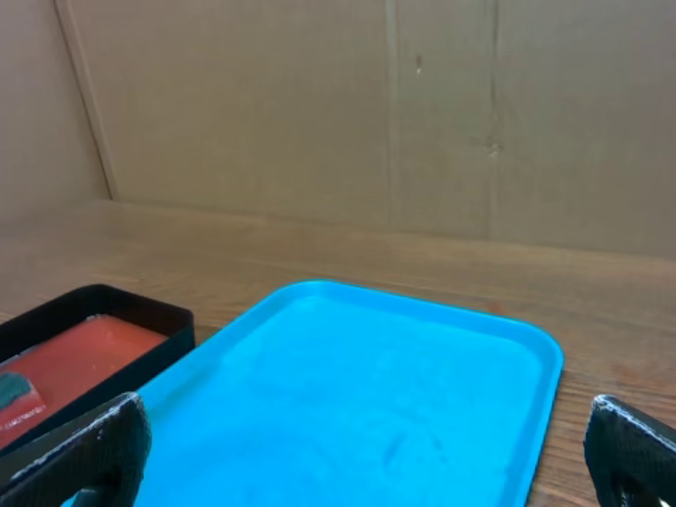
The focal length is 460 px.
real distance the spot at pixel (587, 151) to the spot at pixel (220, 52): 0.545 meters
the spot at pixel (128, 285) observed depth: 0.609 meters
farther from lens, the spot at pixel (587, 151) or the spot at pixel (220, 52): the spot at pixel (220, 52)
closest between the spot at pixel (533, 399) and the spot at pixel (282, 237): the spot at pixel (533, 399)
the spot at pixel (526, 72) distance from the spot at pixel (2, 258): 0.813 meters
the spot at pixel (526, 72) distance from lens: 0.505 meters
